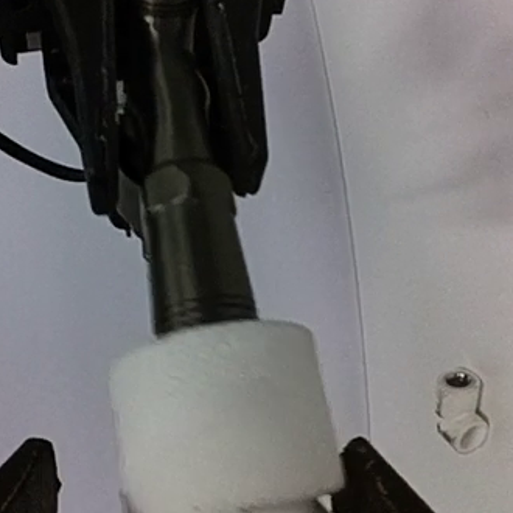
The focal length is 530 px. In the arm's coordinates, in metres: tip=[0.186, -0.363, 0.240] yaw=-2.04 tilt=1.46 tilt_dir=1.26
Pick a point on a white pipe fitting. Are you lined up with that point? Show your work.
White pipe fitting: at (215, 420)
Where the gripper would land if lowered straight down: right of the picture
Gap right in the picture ≈ 0.007 m, ignoring height (the point only appears left of the landing spot because of the viewpoint)
Gap up in the picture ≈ 0.027 m
Picture right, in the arm's axes = (cos(yaw), sin(yaw)) = (cos(-2.04), sin(-2.04)) = (-0.452, -0.892)
Picture up, in the arm's axes = (-sin(yaw), cos(yaw)) = (0.892, -0.452)
Move = gap right · picture right + gap up · picture up = 0.007 · (-0.452, -0.892) + 0.027 · (0.892, -0.452) = (0.021, -0.018) m
New position = tip + move = (0.186, -0.363) + (0.021, -0.018) = (0.207, -0.381) m
Distance to move = √(0.021² + (-0.018)²) = 0.028 m
Lined up (within 0.02 m)? 0.028 ≥ 0.02, so no
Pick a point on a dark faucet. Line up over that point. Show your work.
Dark faucet: at (191, 233)
Where the gripper would land if lowered straight down: right of the picture
Gap right in the picture ≈ -0.027 m
Gap up in the picture ≈ 0.034 m
Picture right, in the arm's axes = (cos(yaw), sin(yaw)) = (cos(-2.04), sin(-2.04)) = (-0.452, -0.892)
Picture up, in the arm's axes = (-sin(yaw), cos(yaw)) = (0.892, -0.452)
Move = gap right · picture right + gap up · picture up = -0.027 · (-0.452, -0.892) + 0.034 · (0.892, -0.452) = (0.043, 0.009) m
New position = tip + move = (0.186, -0.363) + (0.043, 0.009) = (0.229, -0.354) m
Distance to move = √(0.043² + 0.009²) = 0.044 m
Lined up already (within 0.02 m)? 0.044 ≥ 0.02, so no
